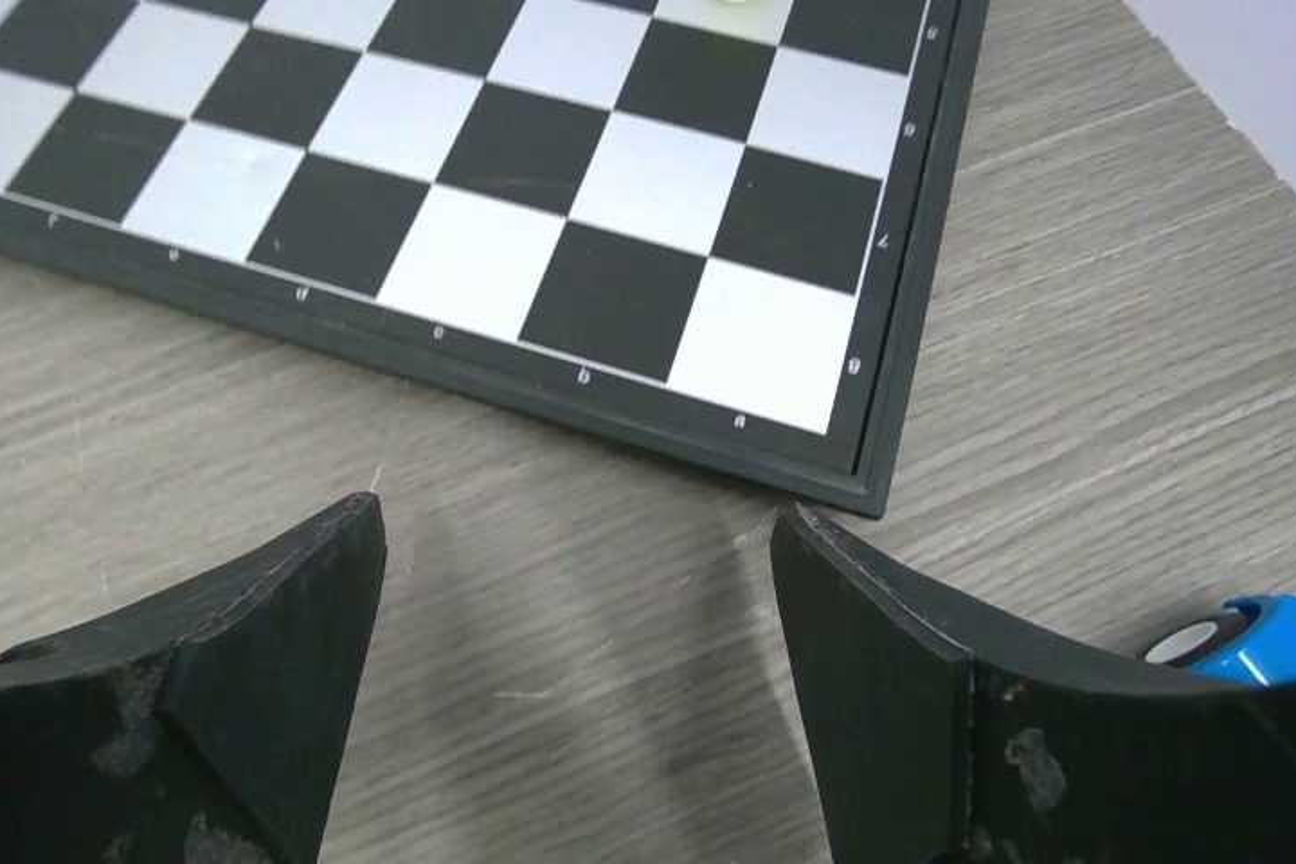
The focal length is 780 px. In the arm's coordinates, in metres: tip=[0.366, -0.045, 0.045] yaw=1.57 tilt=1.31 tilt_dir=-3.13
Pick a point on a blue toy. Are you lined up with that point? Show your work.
Blue toy: at (1255, 638)
Where the gripper would land if lowered vertically: (584, 565)
Error right in the image ≈ 0.124 m
Error up in the image ≈ -0.022 m
Image right, in the arm's axes = (cos(yaw), sin(yaw)) = (cos(1.57), sin(1.57)) = (0.001, 1.000)
Image up, in the arm's axes = (-sin(yaw), cos(yaw)) = (-1.000, 0.001)
Move = error right * image right + error up * image up = 0.124 * (0.001, 1.000) + (-0.022) * (-1.000, 0.001) = (0.022, 0.124) m
Target = tip + move = (0.366, -0.045) + (0.022, 0.124) = (0.388, 0.079) m
Length of the move = sqrt(0.022^2 + 0.124^2) = 0.126 m
Lined up (within 0.02 m)? 0.126 >= 0.02, so no
